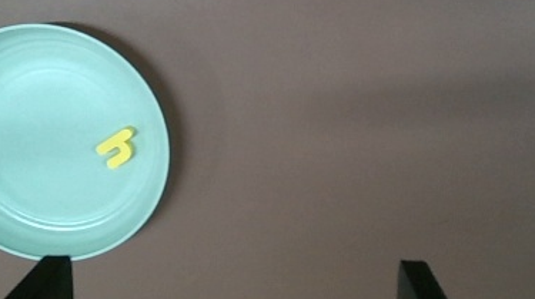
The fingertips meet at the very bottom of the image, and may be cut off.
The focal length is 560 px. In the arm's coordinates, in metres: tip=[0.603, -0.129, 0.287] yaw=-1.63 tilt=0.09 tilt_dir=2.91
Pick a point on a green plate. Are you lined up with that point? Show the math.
Green plate: pixel (12, 144)
Going straight down, the gripper lands at: (264, 93)
Error right in the picture ≈ -0.212 m
Error up in the picture ≈ -0.042 m
Picture right, in the arm's axes = (cos(yaw), sin(yaw)) = (cos(-1.63), sin(-1.63)) = (-0.059, -0.998)
Picture up, in the arm's axes = (-sin(yaw), cos(yaw)) = (0.998, -0.059)
Move = error right * picture right + error up * picture up = -0.212 * (-0.059, -0.998) + (-0.042) * (0.998, -0.059) = (-0.029, 0.214) m
Target = tip + move = (0.603, -0.129) + (-0.029, 0.214) = (0.574, 0.085) m
Length of the move = sqrt((-0.029)^2 + 0.214^2) = 0.216 m
Lined up (within 0.02 m)? 0.216 >= 0.02, so no
